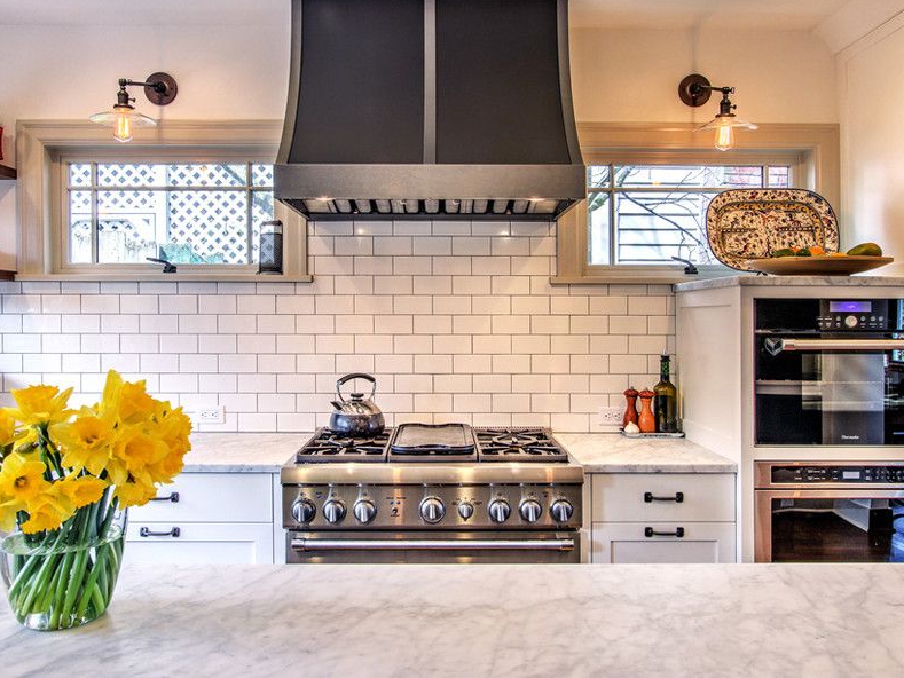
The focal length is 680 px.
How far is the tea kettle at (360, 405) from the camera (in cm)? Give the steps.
Endpoints: (356, 372), (356, 437)
Actual size: about 25.1 cm
Size in pixels = 437 - 372 = 65 px
Depth = focal length * actual size / size in pixels = 680 * 25.1 / 65 = 262.6 cm
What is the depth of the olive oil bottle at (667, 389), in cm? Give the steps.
Endpoints: (663, 354), (667, 433)
Actual size: about 32.8 cm
Size in pixels = sqrt((667 - 663)^2 + (433 - 354)^2) = 79 px
Depth = focal length * actual size / size in pixels = 680 * 32.8 / 79 = 282.3 cm
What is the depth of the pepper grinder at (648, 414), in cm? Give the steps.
Endpoints: (644, 389), (647, 434)
Actual size: about 18.6 cm
Size in pixels = sqrt((647 - 644)^2 + (434 - 389)^2) = 45 px
Depth = focal length * actual size / size in pixels = 680 * 18.6 / 45 = 281.1 cm
